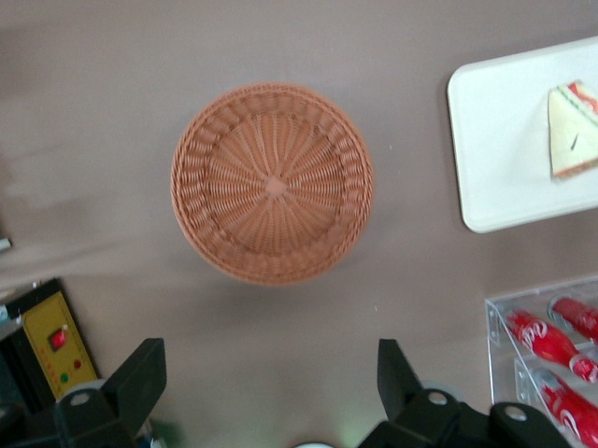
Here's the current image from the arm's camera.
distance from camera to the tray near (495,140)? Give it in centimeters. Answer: Around 58.1 centimeters.
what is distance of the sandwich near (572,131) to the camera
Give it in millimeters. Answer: Around 568 millimeters.
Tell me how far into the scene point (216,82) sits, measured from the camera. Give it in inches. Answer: Around 21.4 inches.
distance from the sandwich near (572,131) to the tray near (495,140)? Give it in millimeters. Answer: Around 115 millimeters.
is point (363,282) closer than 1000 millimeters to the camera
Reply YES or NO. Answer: YES.
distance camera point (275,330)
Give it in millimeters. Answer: Around 629 millimeters.
